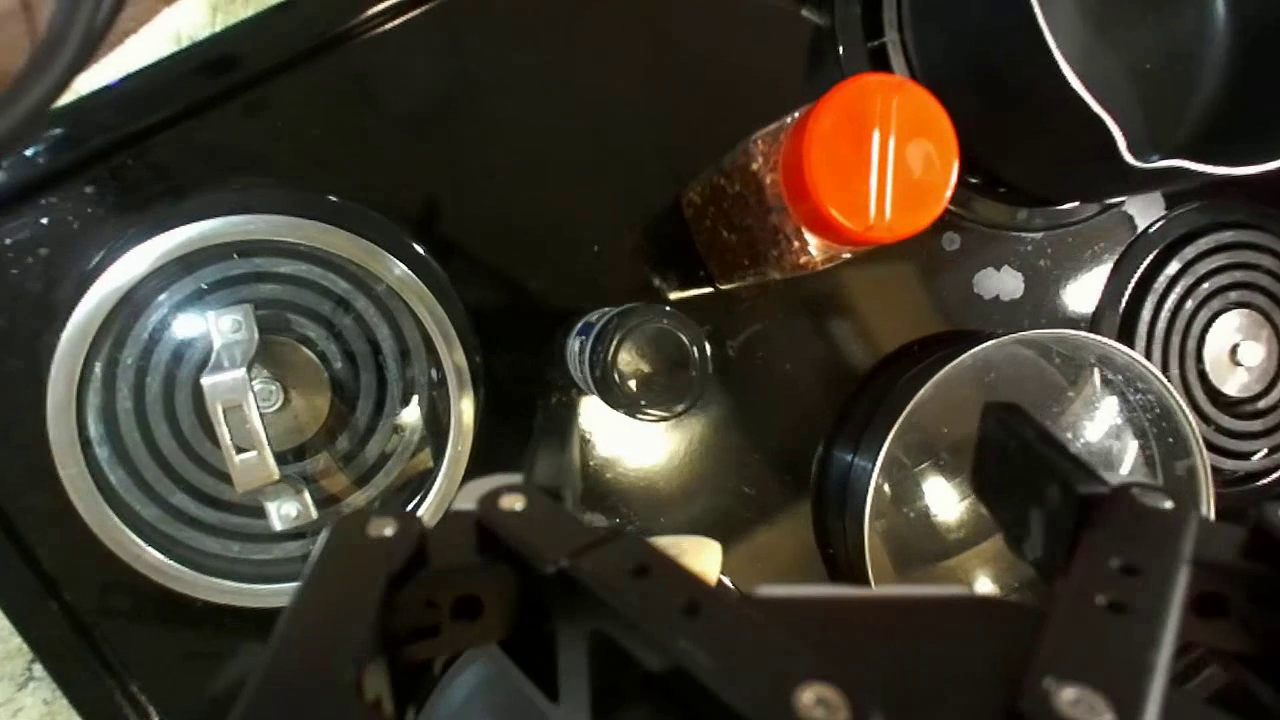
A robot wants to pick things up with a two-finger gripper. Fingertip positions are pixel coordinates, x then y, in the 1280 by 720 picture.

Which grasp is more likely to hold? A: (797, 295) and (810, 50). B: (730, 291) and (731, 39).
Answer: A

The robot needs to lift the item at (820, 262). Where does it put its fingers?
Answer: [[827, 82], [846, 270]]

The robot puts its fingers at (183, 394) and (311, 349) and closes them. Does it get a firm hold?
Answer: Yes

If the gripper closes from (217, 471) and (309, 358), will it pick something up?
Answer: Yes

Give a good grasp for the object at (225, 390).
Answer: [[188, 432], [321, 360]]

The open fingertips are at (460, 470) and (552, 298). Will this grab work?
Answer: No

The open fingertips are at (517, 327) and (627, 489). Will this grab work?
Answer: No

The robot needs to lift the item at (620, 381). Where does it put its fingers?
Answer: [[621, 439], [653, 282]]

